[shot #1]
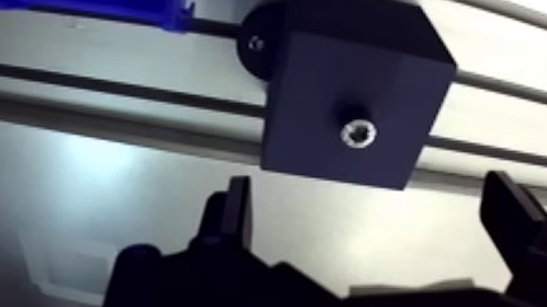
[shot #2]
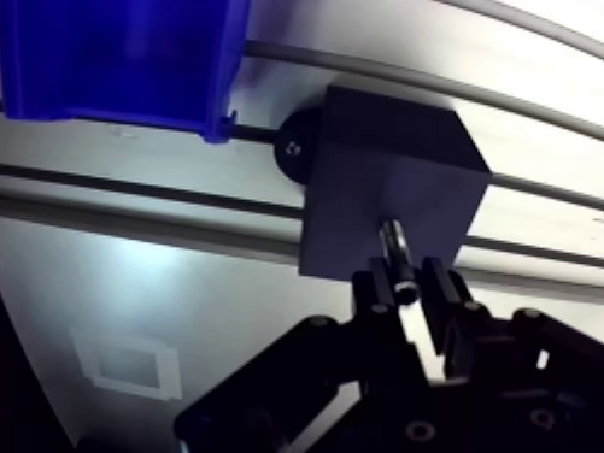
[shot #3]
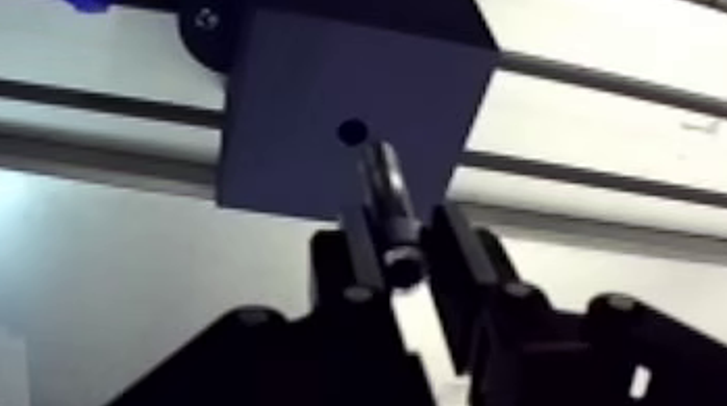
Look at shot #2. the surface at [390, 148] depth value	7.5 in.
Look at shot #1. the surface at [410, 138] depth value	8.7 in.
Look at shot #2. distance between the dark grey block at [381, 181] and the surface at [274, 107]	3.4 in.
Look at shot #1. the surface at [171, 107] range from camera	11.7 in.
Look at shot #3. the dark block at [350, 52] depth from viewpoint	9.0 in.
